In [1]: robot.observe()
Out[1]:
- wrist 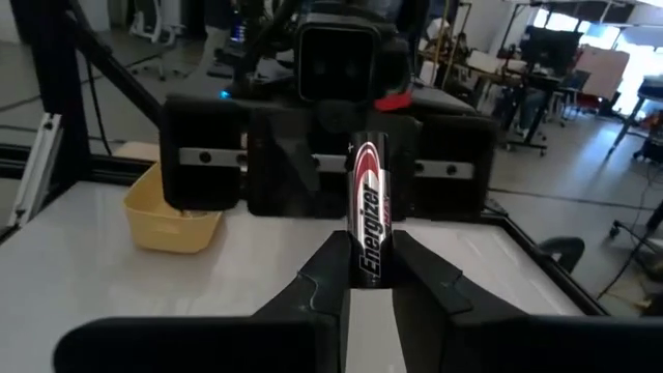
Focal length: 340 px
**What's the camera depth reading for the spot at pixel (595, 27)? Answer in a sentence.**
The spot at pixel (595, 27) has a depth from the camera of 4.528 m.

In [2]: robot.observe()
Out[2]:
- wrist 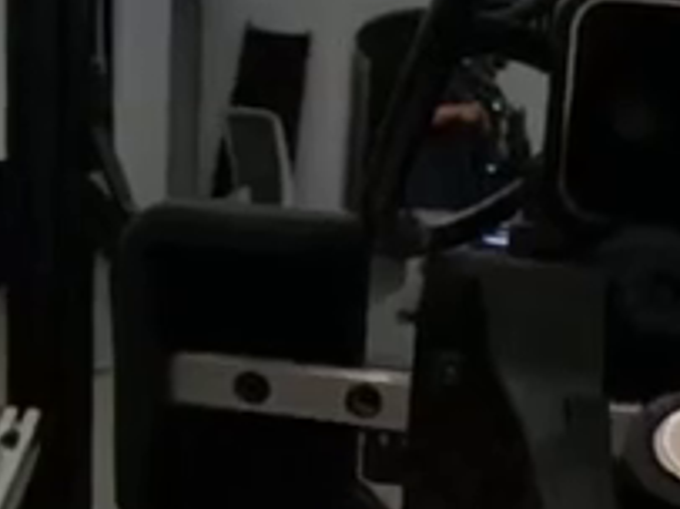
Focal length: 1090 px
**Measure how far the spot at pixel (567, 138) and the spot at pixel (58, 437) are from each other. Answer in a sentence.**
The spot at pixel (58, 437) lies at a distance from the spot at pixel (567, 138) of about 0.481 m.

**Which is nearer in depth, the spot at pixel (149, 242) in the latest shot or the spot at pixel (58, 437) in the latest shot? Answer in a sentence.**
Weighing the spot at pixel (149, 242) in the latest shot against the spot at pixel (58, 437) in the latest shot for camera distance, the nearer is the spot at pixel (149, 242) in the latest shot.

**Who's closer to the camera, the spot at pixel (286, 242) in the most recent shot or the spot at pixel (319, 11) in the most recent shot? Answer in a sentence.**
Comparing the spot at pixel (286, 242) in the most recent shot and the spot at pixel (319, 11) in the most recent shot, the smaller distance from the camera belongs to the spot at pixel (286, 242) in the most recent shot.

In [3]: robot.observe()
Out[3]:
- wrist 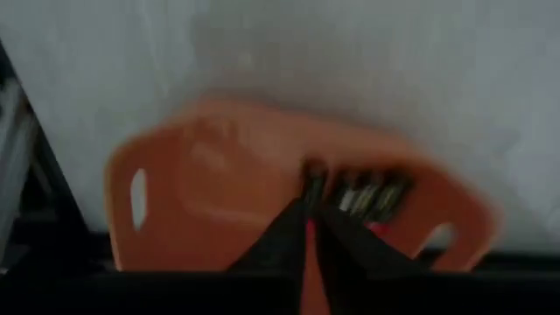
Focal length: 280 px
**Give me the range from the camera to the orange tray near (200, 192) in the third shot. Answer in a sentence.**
Along the camera's viewing axis, the orange tray near (200, 192) in the third shot is 0.152 m out.

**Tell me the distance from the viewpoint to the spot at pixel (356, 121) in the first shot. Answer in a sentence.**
From the lens, the spot at pixel (356, 121) in the first shot is about 0.182 m away.

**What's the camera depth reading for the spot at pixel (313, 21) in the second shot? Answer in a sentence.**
The distance between the camera and the spot at pixel (313, 21) in the second shot comes out to 5.686 m.

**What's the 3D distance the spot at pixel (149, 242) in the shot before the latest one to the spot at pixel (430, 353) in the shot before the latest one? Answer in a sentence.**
Measured point to point, the spot at pixel (149, 242) in the shot before the latest one and the spot at pixel (430, 353) in the shot before the latest one are 0.057 m apart.

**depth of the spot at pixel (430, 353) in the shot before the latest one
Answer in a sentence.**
The distance between the camera and the spot at pixel (430, 353) in the shot before the latest one comes out to 0.174 m.

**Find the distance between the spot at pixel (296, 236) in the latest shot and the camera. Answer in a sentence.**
The distance between the camera and the spot at pixel (296, 236) in the latest shot comes out to 0.072 m.

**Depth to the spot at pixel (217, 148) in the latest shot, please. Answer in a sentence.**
The distance between the camera and the spot at pixel (217, 148) in the latest shot comes out to 0.141 m.

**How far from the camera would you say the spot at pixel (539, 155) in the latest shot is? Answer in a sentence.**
The depth of the spot at pixel (539, 155) in the latest shot is 0.155 m.

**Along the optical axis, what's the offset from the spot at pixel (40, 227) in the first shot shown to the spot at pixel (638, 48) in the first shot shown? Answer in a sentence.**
Subtracting the depth of the spot at pixel (40, 227) in the first shot shown from that of the spot at pixel (638, 48) in the first shot shown gives 4.059 m.

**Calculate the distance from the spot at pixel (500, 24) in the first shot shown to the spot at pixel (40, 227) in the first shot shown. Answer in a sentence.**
The spot at pixel (500, 24) in the first shot shown and the spot at pixel (40, 227) in the first shot shown sit about 5.682 m from each other.

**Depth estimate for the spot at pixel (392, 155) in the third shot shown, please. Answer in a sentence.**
The distance between the lens and the spot at pixel (392, 155) in the third shot shown is 0.138 m.

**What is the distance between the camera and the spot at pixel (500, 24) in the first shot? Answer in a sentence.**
In camera coordinates, the spot at pixel (500, 24) in the first shot has a depth of 4.760 m.

